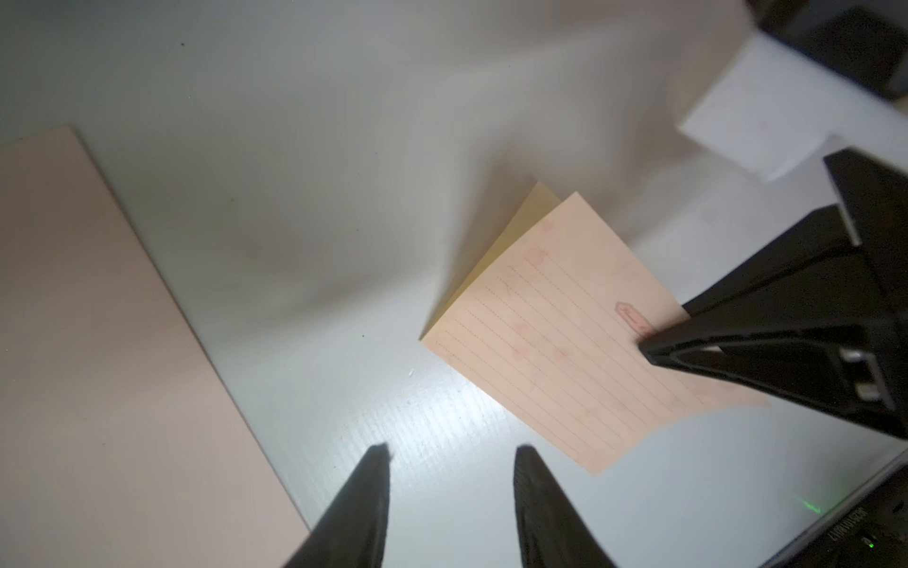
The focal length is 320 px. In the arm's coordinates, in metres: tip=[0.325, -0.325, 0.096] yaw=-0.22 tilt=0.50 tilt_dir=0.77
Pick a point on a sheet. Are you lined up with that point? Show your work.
Sheet: pixel (555, 334)
Spot straight below the gripper: (411, 373)
Error right in the picture ≈ 0.074 m
Error up in the picture ≈ 0.020 m
Picture right, in the arm's axes = (cos(yaw), sin(yaw)) = (cos(-0.22), sin(-0.22)) = (0.976, -0.218)
Picture up, in the arm's axes = (-sin(yaw), cos(yaw)) = (0.218, 0.976)
Move = error right × picture right + error up × picture up = 0.074 × (0.976, -0.218) + 0.020 × (0.218, 0.976) = (0.077, 0.003) m
Target = tip + move = (0.325, -0.325) + (0.077, 0.003) = (0.402, -0.322) m
Distance to move = √(0.077² + 0.003²) = 0.077 m
Lined up (within 0.02 m)? 0.077 ≥ 0.02, so no
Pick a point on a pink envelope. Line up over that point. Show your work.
Pink envelope: pixel (99, 345)
Spot straight below the gripper: (411, 373)
Error right in the picture ≈ -0.133 m
Error up in the picture ≈ 0.023 m
Picture right, in the arm's axes = (cos(yaw), sin(yaw)) = (cos(-0.22), sin(-0.22)) = (0.976, -0.218)
Picture up, in the arm's axes = (-sin(yaw), cos(yaw)) = (0.218, 0.976)
Move = error right × picture right + error up × picture up = -0.133 × (0.976, -0.218) + 0.023 × (0.218, 0.976) = (-0.125, 0.051) m
Target = tip + move = (0.325, -0.325) + (-0.125, 0.051) = (0.200, -0.274) m
Distance to move = √((-0.125)² + 0.051²) = 0.135 m
Lined up before the move (within 0.02 m)? 0.135 ≥ 0.02, so no
